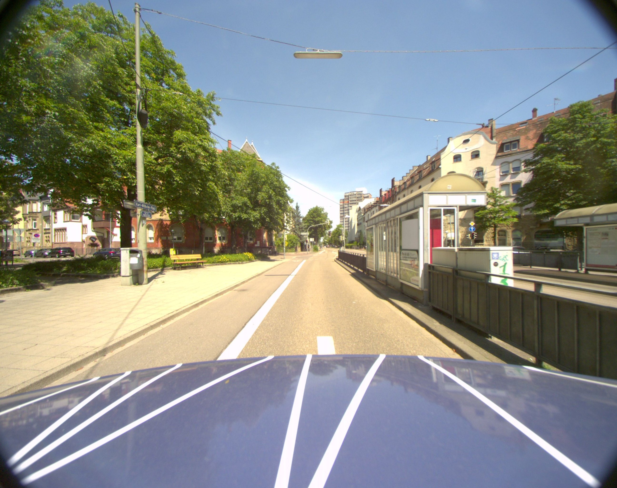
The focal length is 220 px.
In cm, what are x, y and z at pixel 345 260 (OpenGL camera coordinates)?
(292, -113, -1786)

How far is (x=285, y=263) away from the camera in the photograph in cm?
2203

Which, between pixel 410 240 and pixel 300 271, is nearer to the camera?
pixel 410 240

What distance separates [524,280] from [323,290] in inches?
365

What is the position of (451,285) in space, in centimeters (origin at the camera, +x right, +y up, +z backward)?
(249, -68, -380)

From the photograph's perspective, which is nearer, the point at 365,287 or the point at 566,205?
the point at 365,287

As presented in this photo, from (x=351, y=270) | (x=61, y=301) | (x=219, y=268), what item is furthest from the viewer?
(x=219, y=268)

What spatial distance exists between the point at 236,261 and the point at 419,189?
143ft

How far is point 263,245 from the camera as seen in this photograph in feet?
129

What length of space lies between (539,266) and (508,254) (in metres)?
1.95

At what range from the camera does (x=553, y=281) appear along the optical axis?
9.13 meters

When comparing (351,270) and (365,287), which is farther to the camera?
(351,270)

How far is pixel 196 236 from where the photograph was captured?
3304 cm

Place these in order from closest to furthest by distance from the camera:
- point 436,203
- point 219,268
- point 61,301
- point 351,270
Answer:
1. point 436,203
2. point 61,301
3. point 351,270
4. point 219,268

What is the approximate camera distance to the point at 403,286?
5.73 metres

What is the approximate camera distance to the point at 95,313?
202 inches

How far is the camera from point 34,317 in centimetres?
472

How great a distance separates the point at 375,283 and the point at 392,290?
1.79 m

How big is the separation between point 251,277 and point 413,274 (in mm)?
8416

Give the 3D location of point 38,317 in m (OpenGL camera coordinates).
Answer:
(-5.97, -1.55, -4.76)

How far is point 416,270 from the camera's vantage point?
16.5 ft

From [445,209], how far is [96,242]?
185ft

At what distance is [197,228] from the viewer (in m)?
33.2
